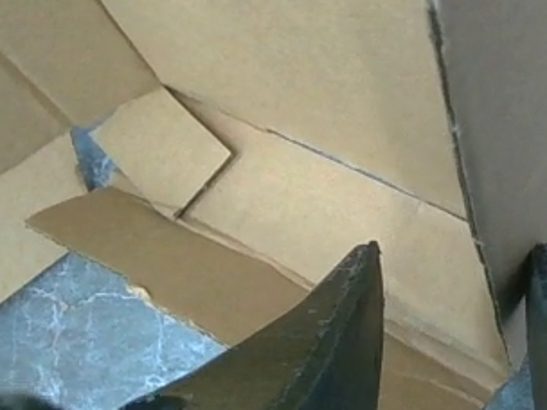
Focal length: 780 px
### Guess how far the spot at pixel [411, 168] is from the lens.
17.5 cm from the camera.

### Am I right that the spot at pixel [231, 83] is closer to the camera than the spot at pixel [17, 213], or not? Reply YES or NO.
YES

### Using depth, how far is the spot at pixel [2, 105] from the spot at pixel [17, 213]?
Roughly 3.5 cm in a straight line.

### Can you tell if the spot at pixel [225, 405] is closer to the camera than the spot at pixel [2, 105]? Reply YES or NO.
YES

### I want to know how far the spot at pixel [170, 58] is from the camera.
Around 20.9 cm.

